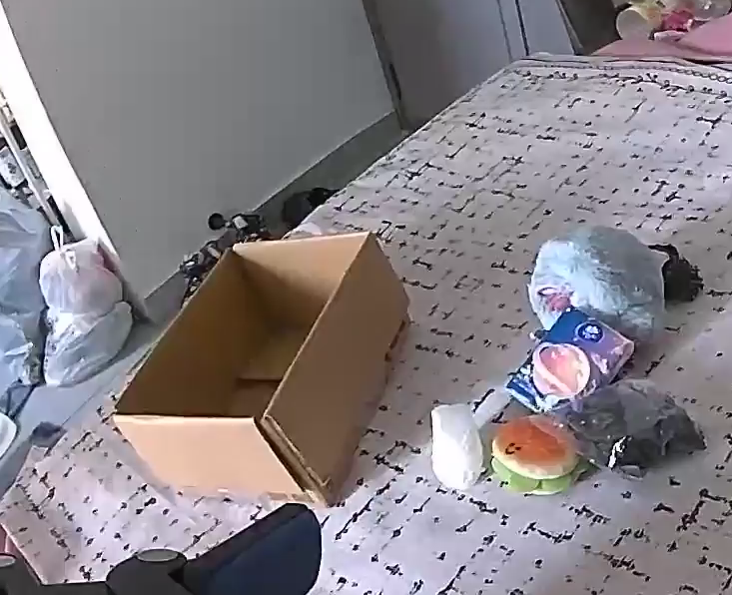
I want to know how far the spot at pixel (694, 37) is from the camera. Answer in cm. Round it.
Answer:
The camera is 92 cm from the spot at pixel (694, 37).
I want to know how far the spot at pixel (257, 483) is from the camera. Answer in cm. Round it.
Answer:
The camera is 51 cm from the spot at pixel (257, 483).
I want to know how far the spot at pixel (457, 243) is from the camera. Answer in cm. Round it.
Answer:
The camera is 71 cm from the spot at pixel (457, 243).
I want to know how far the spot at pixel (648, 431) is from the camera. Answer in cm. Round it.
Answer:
The camera is 40 cm from the spot at pixel (648, 431).
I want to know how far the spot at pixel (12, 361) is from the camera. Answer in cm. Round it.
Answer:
The camera is 174 cm from the spot at pixel (12, 361).
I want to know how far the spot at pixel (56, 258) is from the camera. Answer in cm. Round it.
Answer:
The camera is 162 cm from the spot at pixel (56, 258).
